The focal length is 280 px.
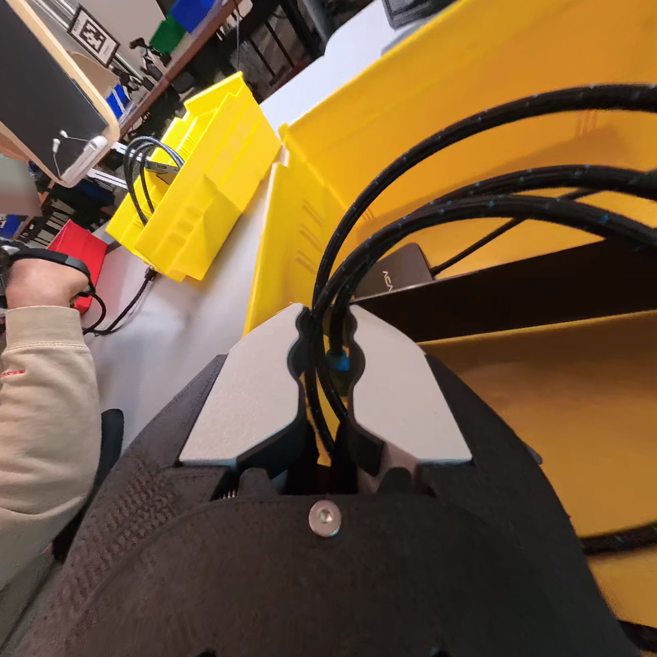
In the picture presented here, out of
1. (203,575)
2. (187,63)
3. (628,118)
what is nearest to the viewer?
(203,575)

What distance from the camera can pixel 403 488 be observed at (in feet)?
0.186

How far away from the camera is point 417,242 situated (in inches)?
8.81

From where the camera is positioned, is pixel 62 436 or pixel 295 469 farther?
pixel 62 436

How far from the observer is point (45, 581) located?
1.272 ft

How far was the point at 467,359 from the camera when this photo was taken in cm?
17.5

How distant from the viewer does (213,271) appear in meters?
0.426

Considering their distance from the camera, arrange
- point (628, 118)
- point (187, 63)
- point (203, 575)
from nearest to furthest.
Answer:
1. point (203, 575)
2. point (628, 118)
3. point (187, 63)

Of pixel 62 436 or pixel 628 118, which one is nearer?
pixel 628 118

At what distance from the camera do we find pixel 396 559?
4.4 cm

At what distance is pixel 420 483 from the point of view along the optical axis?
0.205 feet

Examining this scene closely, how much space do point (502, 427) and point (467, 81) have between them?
20.6 centimetres

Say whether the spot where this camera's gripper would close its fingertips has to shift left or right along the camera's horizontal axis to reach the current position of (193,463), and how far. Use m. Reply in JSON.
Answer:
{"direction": "left", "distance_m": 0.030}

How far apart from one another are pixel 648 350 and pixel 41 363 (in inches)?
22.58

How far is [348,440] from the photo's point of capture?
78 mm

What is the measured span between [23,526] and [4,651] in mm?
237

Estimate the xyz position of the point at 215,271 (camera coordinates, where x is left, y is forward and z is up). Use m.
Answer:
(0.174, 0.424, 0.088)

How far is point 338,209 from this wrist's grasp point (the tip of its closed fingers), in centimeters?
13.3

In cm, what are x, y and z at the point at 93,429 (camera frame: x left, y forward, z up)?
(32.3, 38.0, -13.9)

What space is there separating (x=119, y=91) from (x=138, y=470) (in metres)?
2.936

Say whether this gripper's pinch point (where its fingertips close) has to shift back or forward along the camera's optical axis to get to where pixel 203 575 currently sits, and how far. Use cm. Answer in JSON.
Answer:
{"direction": "back", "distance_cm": 10.1}

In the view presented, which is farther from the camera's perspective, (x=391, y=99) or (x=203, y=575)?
(x=391, y=99)

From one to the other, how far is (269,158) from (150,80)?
1904 millimetres

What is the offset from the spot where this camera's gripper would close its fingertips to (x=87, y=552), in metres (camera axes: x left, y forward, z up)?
(0.042, -0.095, -0.049)

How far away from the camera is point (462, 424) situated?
7.0cm

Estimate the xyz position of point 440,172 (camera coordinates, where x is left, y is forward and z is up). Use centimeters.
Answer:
(-8.6, 21.1, 12.0)

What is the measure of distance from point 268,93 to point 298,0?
0.680 metres
